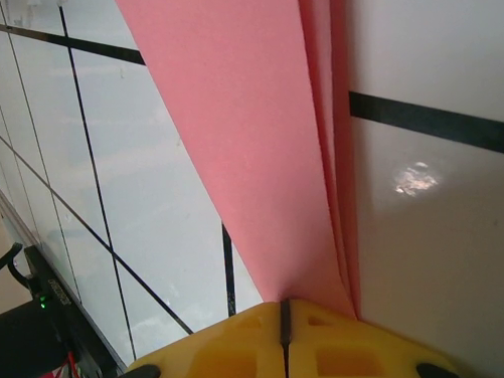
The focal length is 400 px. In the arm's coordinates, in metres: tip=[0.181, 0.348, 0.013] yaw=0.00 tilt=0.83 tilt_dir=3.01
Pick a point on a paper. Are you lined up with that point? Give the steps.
Paper: at (225, 10)
Going straight down, the gripper lands at: (298, 315)
Offset right in the picture ≈ -0.011 m
Offset up in the picture ≈ 0.068 m
Picture right, in the arm's axes = (cos(yaw), sin(yaw)) = (cos(0.00), sin(0.00)) = (1.000, 0.000)
Picture up, in the arm's axes = (-sin(yaw), cos(yaw)) = (0.000, 1.000)
Move = offset right × picture right + offset up × picture up = -0.011 × (1.000, 0.000) + 0.068 × (0.000, 1.000) = (-0.011, 0.068) m
Goal = tip + move = (0.181, 0.348) + (-0.011, 0.068) = (0.170, 0.416) m
Distance to move = √((-0.011)² + 0.068²) = 0.069 m
Lined up (within 0.02 m)? 0.069 ≥ 0.02, so no
